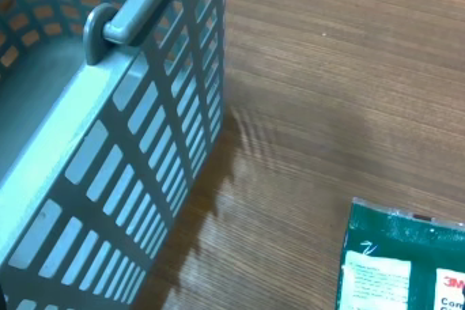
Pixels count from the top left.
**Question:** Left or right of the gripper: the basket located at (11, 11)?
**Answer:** left

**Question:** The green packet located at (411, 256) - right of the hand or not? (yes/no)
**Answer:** yes

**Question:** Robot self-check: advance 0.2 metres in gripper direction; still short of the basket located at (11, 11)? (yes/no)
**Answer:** yes

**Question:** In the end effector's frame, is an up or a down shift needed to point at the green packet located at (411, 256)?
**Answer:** down

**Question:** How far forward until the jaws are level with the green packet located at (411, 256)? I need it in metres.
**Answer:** 0.209 metres

